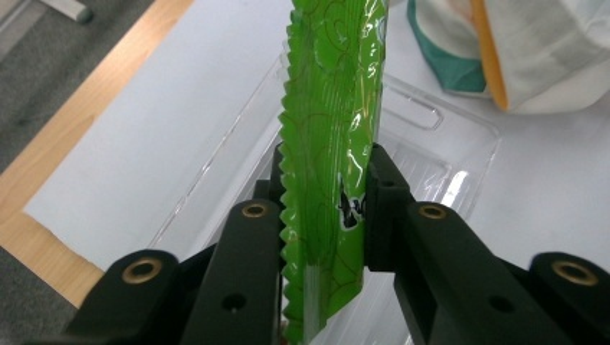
Compute the depth of point 602,237 in camera coordinates. Report lengths in centimetres. Just the number.
Answer:
24.7
depth from camera for point 150,171
Report lengths in centimetres. Just the number.
Answer:
28.4
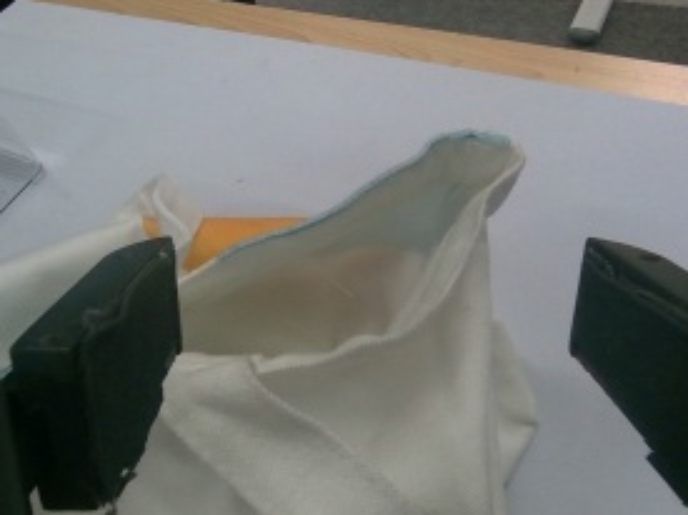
Compute the depth of point 366,78 in camera coordinates. Report lengths in centimetres. Just the number.
Answer:
34.9
depth from camera for point 163,138
Report lengths in centimetres. Just the number.
Answer:
35.0
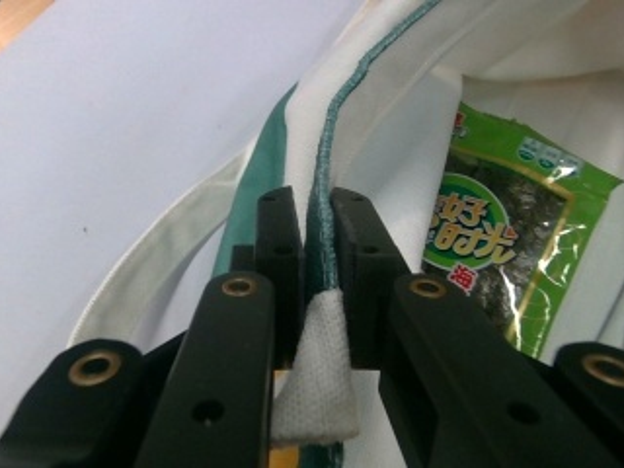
Compute the depth of point 515,379 in camera coordinates. Report lengths in centimetres. Just the number.
Answer:
5.8
depth from camera for point 203,57
Report lengths in centimetres. Just the number.
Answer:
25.7
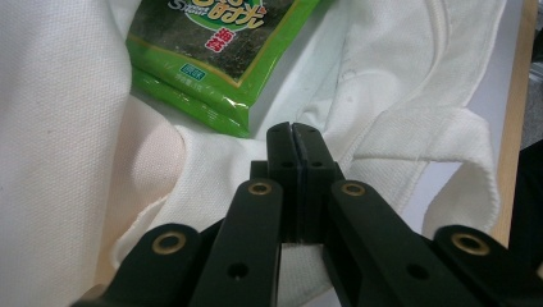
Compute the depth of point 99,174 in camera coordinates. Report lengths in centimetres. Just the number.
Answer:
8.3
depth from camera for point 420,60
Report lengths in centimetres. Just the number.
Answer:
13.9
